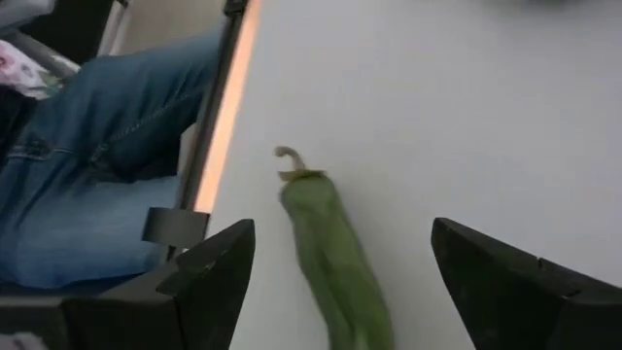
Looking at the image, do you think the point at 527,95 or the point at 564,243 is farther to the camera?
the point at 527,95

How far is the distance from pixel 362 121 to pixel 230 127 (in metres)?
0.10

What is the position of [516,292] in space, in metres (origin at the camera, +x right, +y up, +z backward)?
(0.045, -0.025, -0.068)

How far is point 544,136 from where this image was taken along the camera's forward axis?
0.15 metres

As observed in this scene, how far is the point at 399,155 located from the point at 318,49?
0.10m

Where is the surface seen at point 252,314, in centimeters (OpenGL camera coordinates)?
(-3.6, -8.3, -18.6)

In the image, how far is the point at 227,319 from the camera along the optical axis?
83 mm

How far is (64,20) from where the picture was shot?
146.3 cm

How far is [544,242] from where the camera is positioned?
0.14 m

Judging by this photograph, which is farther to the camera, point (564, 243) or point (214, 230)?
point (214, 230)

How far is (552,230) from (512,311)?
9.9cm

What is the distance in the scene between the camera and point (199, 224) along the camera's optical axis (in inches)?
8.50

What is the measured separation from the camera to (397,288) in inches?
6.34

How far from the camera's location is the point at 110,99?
1.441ft

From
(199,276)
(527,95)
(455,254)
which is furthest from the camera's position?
(527,95)

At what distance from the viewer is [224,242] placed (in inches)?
3.31

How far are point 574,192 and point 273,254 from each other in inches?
6.22
